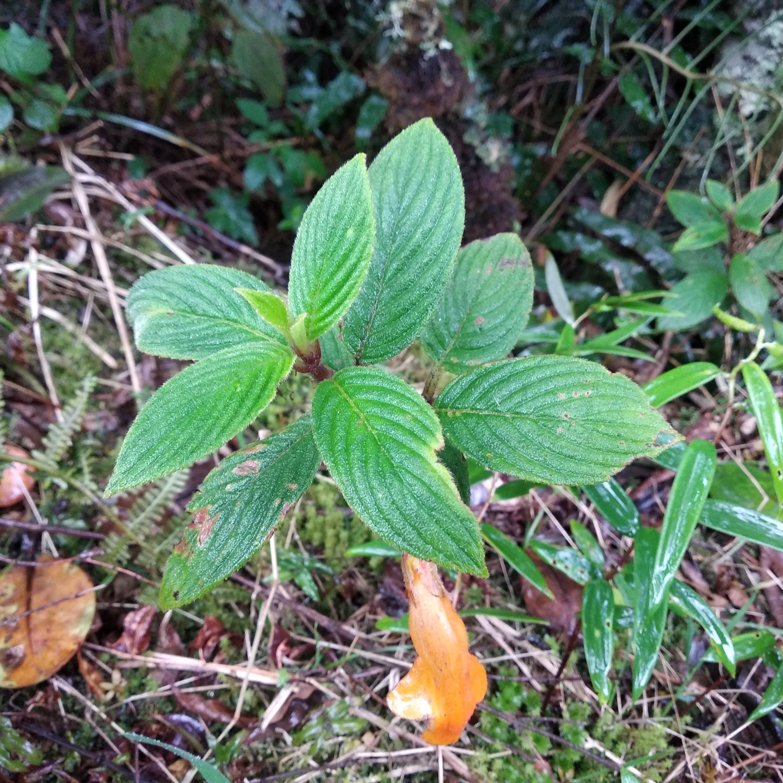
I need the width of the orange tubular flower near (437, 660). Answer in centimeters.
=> Looks like 3.2 cm.
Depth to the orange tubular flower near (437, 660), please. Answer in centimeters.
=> Maybe 22.9 cm.
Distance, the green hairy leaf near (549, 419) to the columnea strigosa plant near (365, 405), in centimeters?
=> I get 5.7 cm.
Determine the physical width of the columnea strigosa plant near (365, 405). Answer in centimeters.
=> My estimate is 18.6 cm.
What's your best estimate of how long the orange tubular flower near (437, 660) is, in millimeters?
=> Best guess, 63 mm.
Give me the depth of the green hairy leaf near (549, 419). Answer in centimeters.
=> Roughly 20.9 cm.
